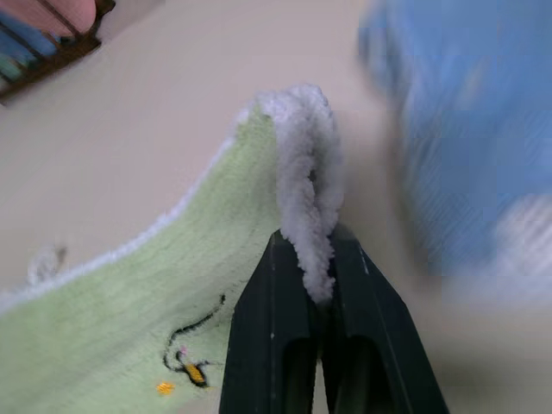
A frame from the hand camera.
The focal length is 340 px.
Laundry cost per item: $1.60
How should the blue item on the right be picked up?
Pinch a fold and lift gently

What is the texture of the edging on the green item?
Fluffy, like terry cloth

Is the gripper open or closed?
The gripper is closed, pinching a cloth.

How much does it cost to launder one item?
$1.60

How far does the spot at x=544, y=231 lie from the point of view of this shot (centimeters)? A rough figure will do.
11 cm.

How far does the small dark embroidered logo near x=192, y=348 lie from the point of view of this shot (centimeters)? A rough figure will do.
14 cm.

